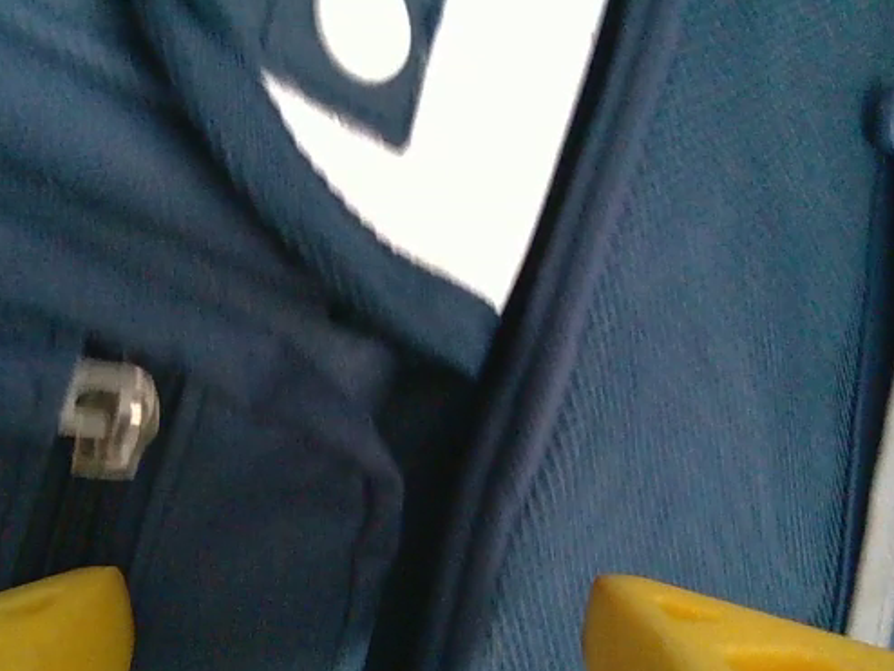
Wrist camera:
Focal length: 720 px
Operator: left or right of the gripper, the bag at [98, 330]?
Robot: left
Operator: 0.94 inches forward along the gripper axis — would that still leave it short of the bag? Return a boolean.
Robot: false
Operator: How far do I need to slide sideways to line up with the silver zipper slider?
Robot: 1.2 inches to the left
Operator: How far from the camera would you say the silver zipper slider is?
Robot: 3.5 inches
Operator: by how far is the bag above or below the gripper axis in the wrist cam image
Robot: 1.4 inches up
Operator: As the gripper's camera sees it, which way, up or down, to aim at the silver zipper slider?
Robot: up
